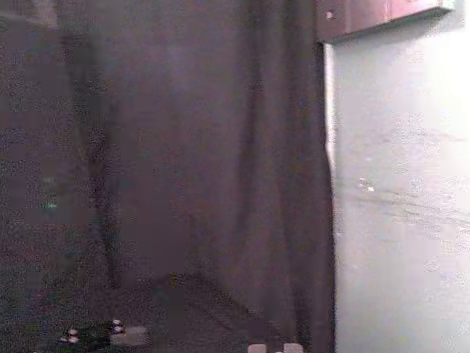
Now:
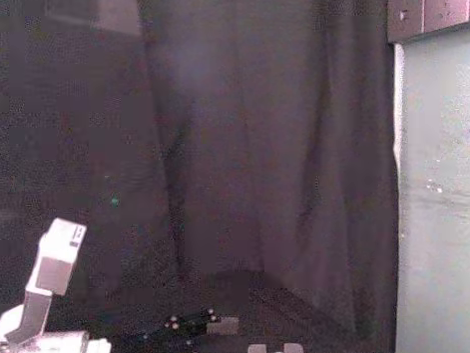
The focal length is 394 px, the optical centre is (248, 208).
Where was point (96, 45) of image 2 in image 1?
[7, 38]
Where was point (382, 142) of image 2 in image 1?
[315, 141]
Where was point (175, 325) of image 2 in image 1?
[73, 339]
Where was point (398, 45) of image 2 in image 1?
[327, 45]
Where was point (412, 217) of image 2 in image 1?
[347, 216]
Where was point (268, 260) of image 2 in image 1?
[206, 263]
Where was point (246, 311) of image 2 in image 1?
[177, 317]
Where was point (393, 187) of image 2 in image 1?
[327, 186]
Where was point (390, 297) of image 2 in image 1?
[328, 296]
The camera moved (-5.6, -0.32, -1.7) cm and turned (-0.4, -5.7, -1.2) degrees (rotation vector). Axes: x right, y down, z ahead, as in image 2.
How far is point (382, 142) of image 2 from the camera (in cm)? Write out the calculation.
Same point in image 1: (315, 141)
Lens distortion: small
Without the rotation = (315, 141) rotated by (0.4, 5.7, 1.2) degrees = (358, 138)
Shift in x = 358 - 382 = -24 px
Pixels from centre = 358 - 248 = 110 px
Depth = (focal length * move right - pixels from centre * move ahead) / shift = (394 * (-5.6) - 110 * (-1.7)) / (-24) = (-2206.4 - (-187)) / (-24) = -2019.4 / (-24) = 84.1 cm
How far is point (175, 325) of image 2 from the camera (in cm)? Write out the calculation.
Same point in image 1: (73, 339)
Lens distortion: small
Without the rotation = (73, 339) rotated by (0.4, 5.7, 1.2) degrees = (116, 328)
Shift in x = 116 - 175 = -59 px
Pixels from centre = 116 - 248 = -132 px
Depth = (focal length * move right - pixels from centre * move ahead) / shift = (394 * (-5.6) - (-132) * (-1.7)) / (-59) = (-2206.4 - 224.4) / (-59) = -2430.8 / (-59) = 41.2 cm
